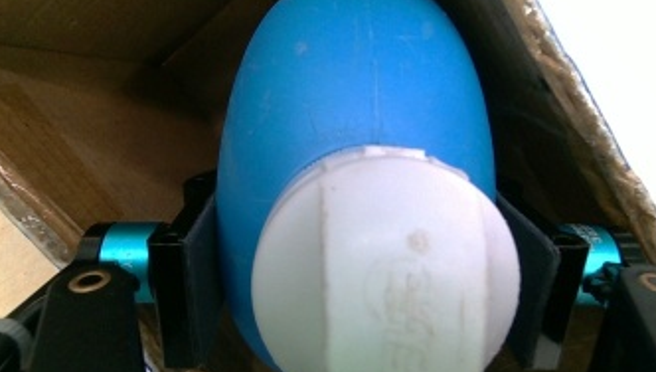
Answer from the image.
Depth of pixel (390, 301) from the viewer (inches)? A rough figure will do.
Approximately 2 inches
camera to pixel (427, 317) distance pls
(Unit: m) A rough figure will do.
Approximately 0.05 meters
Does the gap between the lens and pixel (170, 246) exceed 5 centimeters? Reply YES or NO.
YES
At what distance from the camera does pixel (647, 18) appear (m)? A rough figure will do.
Approximately 0.22 meters
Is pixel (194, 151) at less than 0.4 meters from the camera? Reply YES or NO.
YES
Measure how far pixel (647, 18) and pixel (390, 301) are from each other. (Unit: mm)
Approximately 251 millimeters
